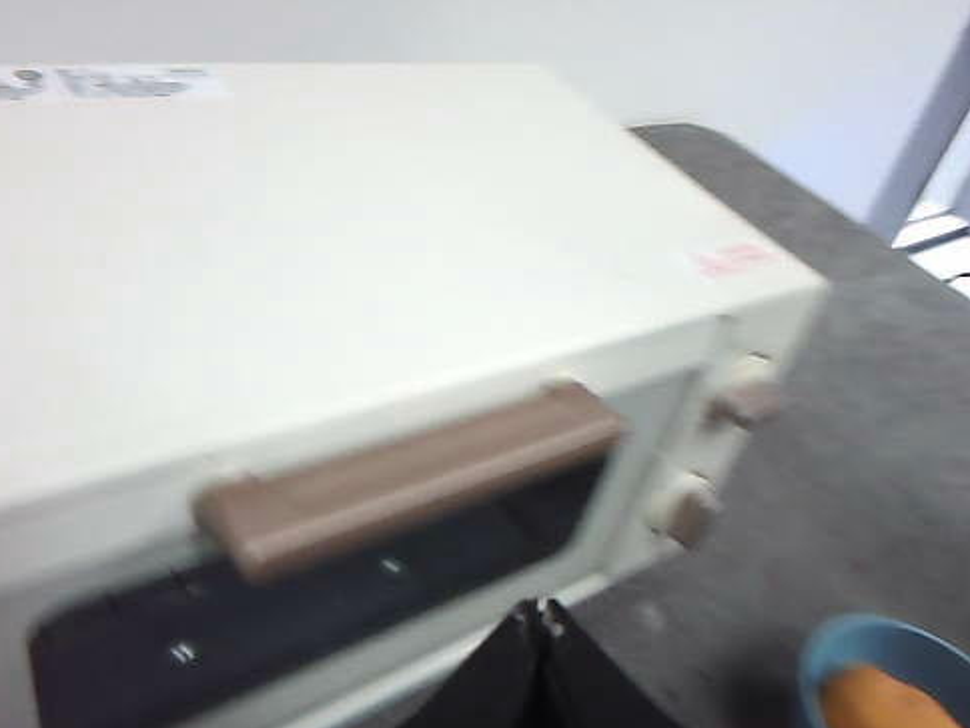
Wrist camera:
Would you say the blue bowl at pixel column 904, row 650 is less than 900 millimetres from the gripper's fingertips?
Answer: yes
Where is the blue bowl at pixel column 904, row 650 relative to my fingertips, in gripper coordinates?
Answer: 190 millimetres right, then 195 millimetres down, then 303 millimetres forward
